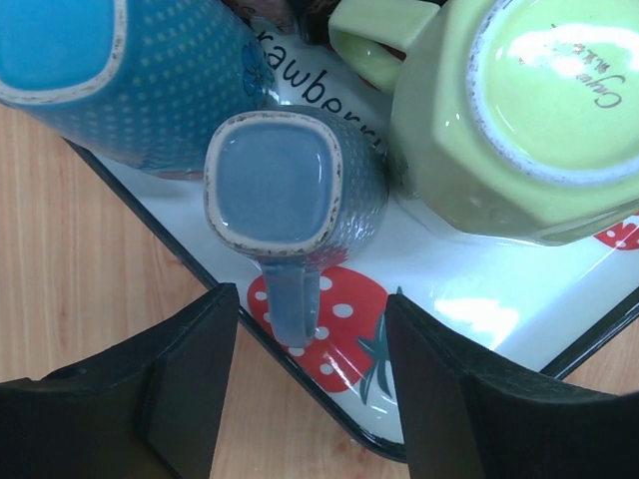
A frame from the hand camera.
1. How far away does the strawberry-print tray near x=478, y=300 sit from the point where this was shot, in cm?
around 20.5 centimeters
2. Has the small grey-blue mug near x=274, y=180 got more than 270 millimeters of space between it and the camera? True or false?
false
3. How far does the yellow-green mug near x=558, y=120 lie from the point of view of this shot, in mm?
around 93 millimeters
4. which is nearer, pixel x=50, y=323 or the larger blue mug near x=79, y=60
the larger blue mug near x=79, y=60
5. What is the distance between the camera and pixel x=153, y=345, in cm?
around 9.0 centimeters
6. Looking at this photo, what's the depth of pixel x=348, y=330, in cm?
around 21.5 centimeters
